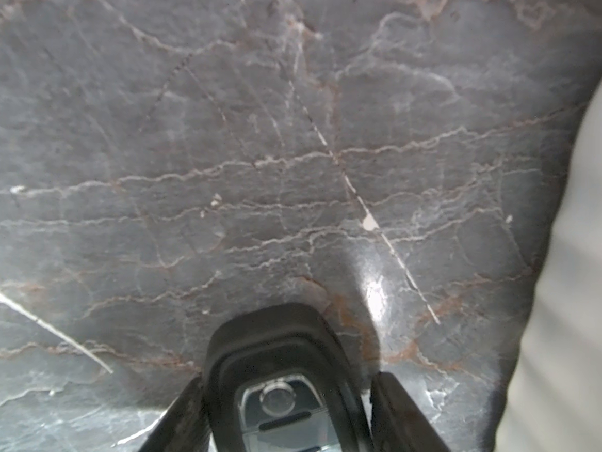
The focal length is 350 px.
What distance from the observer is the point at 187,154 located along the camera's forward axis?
0.238 feet

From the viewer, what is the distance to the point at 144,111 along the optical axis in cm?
6.9

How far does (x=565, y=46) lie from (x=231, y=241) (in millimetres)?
83

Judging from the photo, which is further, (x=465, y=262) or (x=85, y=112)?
(x=465, y=262)

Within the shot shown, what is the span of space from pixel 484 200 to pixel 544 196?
0.050 feet

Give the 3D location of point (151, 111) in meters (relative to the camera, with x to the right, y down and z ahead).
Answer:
(-0.031, -0.022, 0.069)

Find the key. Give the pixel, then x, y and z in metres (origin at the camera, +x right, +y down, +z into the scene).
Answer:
[292,442], at (-0.002, 0.047, 0.083)

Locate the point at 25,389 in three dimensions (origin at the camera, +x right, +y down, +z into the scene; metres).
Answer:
(-0.071, 0.039, 0.089)

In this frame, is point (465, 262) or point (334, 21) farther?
point (465, 262)

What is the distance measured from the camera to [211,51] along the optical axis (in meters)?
0.066

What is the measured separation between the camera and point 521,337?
0.328 feet

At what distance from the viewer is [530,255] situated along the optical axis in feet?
0.300

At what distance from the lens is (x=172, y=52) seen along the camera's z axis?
65 millimetres

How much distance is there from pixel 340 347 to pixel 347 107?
0.054 m

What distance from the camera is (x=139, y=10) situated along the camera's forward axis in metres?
0.062

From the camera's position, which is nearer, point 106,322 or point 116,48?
point 116,48

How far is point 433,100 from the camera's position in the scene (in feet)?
0.245

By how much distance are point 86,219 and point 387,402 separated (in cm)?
8.0
